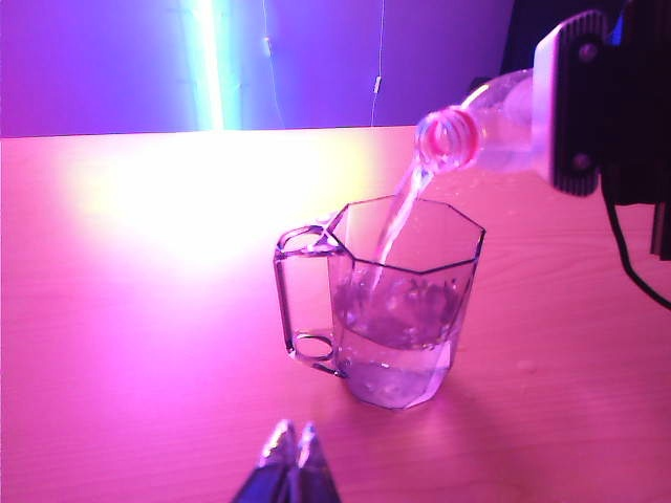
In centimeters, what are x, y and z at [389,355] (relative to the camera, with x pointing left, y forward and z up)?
(-2.4, 25.0, -5.4)

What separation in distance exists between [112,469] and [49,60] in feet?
5.670

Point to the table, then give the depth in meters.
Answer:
[137, 347], 0.316 meters

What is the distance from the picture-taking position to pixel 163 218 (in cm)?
46.9

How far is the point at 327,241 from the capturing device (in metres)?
0.234

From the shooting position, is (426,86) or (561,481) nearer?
(561,481)

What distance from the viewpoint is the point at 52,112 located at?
1639mm

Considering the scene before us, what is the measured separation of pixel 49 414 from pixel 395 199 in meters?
0.231

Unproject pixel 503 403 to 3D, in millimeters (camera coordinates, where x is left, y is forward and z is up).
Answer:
(-94, 282, -89)

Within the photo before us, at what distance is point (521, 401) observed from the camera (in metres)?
0.284

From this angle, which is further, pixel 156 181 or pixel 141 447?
pixel 156 181

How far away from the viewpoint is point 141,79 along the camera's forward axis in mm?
1635

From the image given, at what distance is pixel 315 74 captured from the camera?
5.549ft

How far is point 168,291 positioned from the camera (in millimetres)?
369

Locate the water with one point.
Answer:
(398, 315)

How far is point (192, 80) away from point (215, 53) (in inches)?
5.16

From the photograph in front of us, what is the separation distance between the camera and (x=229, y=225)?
1.514 ft

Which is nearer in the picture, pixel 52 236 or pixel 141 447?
pixel 141 447

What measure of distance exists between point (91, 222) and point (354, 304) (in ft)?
1.106
